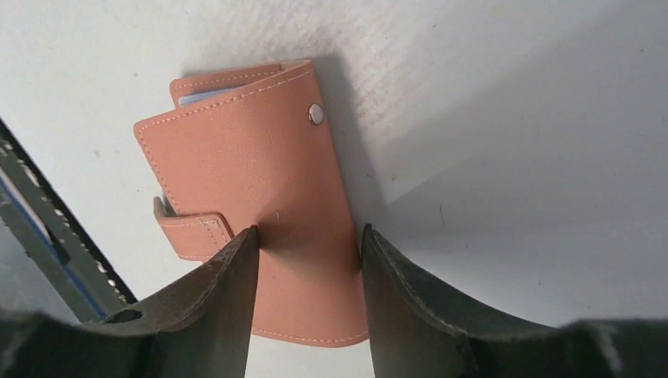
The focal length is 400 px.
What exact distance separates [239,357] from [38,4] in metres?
0.21

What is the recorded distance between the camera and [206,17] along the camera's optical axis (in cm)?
14.7

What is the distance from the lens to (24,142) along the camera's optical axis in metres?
0.28

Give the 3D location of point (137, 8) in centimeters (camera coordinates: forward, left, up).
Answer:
(16.3, 8.2, 7.5)

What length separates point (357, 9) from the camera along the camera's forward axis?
0.12 meters

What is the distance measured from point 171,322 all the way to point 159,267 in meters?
0.21

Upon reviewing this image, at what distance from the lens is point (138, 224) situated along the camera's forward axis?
241 mm

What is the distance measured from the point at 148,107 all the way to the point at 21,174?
199 mm

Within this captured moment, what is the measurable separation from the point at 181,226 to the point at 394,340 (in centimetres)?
10.8

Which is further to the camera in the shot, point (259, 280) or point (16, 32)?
point (16, 32)

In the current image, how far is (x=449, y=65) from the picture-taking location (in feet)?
0.37

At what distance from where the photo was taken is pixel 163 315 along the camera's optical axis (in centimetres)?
7.0

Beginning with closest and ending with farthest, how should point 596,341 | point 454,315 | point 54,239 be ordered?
point 596,341
point 454,315
point 54,239

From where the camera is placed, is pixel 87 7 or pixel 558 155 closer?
pixel 558 155

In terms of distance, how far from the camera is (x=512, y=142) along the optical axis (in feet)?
0.37

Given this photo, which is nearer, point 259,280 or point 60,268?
point 259,280

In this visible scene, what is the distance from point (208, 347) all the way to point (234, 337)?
0.03 metres

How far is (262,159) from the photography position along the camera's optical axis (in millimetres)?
132

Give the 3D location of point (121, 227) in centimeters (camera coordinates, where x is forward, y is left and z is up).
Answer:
(25.6, 13.9, -2.5)

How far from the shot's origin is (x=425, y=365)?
6.8 cm

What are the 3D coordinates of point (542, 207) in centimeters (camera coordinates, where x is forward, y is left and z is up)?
(11.6, -5.9, -0.5)

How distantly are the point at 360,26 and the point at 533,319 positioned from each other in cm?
10.8

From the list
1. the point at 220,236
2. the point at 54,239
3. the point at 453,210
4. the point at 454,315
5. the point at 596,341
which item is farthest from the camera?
the point at 54,239
